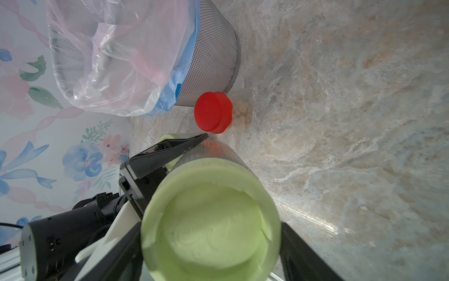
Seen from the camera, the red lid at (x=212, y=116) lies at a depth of 0.274 m.
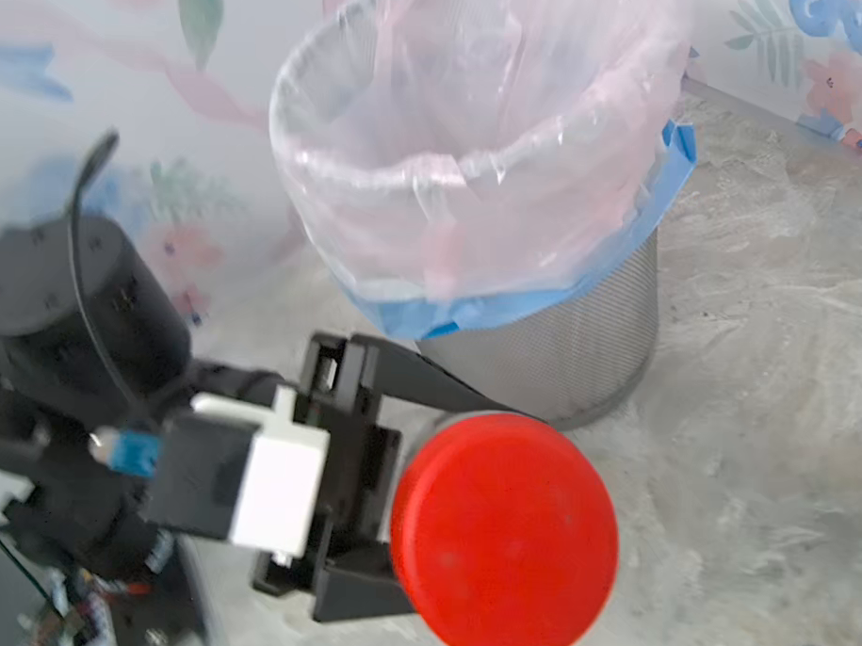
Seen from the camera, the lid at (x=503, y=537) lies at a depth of 0.175 m.
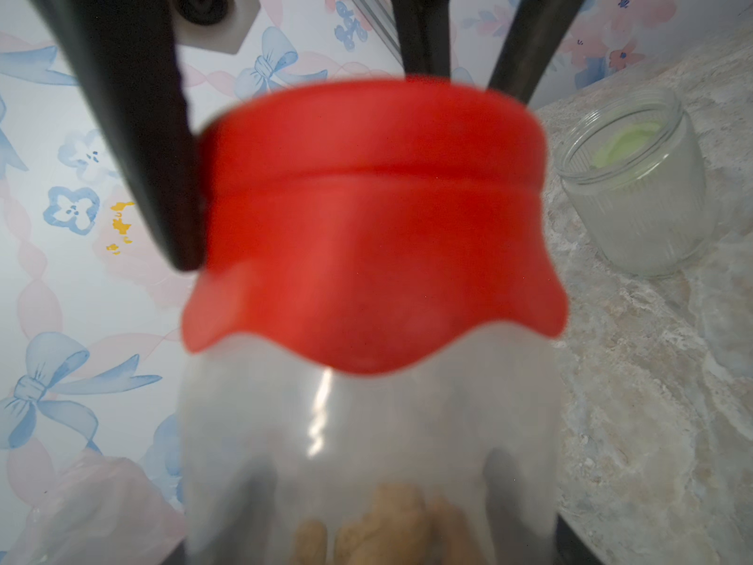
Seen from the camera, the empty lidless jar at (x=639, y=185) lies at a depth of 0.215 m.
